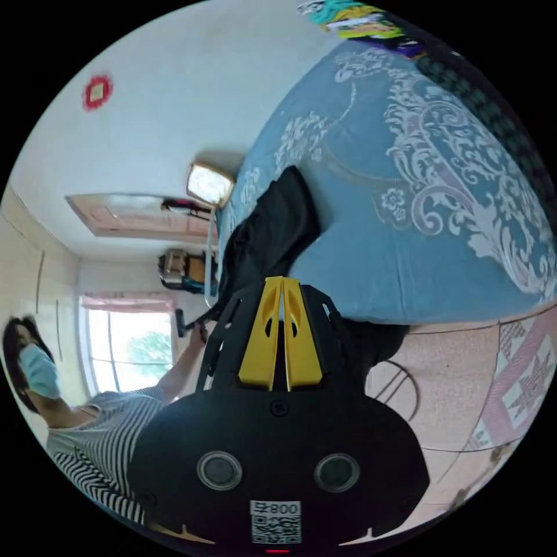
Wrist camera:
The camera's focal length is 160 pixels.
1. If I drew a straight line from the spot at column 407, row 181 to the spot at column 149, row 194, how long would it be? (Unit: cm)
205.3 centimeters
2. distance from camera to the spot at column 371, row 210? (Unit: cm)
30.8 centimeters
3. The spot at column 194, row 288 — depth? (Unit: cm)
271.1 centimeters
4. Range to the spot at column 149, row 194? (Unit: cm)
123.9 centimeters
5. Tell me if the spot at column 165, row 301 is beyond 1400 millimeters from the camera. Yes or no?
yes
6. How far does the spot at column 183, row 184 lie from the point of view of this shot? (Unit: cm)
124.1 centimeters
